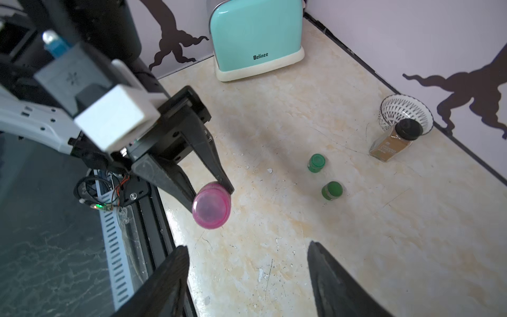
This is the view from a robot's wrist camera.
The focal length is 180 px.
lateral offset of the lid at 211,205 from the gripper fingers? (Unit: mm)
32 mm left
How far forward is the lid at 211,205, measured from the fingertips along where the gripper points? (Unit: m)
approx. 0.056 m
